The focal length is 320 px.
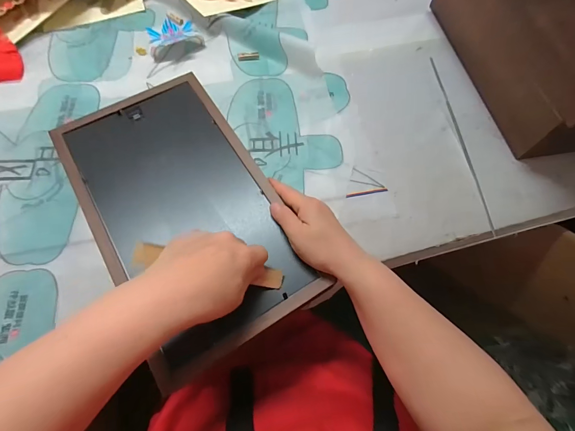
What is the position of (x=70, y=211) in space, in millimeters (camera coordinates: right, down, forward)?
(-279, -5, 414)

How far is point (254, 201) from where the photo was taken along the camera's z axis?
38.0 centimetres

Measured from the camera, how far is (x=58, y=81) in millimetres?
504

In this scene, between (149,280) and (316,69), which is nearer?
(149,280)

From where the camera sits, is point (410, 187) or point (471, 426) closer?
point (471, 426)

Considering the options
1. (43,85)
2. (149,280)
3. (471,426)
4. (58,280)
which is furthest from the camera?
(43,85)

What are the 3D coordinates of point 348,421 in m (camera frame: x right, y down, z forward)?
(0.069, 0.231, 0.361)

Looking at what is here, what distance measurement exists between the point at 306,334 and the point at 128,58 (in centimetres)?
53.8

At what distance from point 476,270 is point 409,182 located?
35.2cm

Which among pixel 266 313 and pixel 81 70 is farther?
pixel 81 70

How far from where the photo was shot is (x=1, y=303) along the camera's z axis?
0.37 meters

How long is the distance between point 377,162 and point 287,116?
0.15m

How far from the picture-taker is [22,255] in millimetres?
392

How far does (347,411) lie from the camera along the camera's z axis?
1.233 ft

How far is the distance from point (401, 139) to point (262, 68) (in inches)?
9.94

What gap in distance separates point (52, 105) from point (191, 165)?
272 millimetres

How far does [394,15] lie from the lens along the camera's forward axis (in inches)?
23.35

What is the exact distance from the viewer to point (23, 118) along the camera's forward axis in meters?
0.47

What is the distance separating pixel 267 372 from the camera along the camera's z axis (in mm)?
464

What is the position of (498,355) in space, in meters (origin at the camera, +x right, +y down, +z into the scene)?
(0.625, 0.415, 0.949)

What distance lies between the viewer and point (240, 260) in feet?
0.89

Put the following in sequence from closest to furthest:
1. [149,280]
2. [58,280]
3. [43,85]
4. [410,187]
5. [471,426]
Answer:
[149,280] → [471,426] → [58,280] → [410,187] → [43,85]

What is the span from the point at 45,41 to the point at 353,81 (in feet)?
1.71
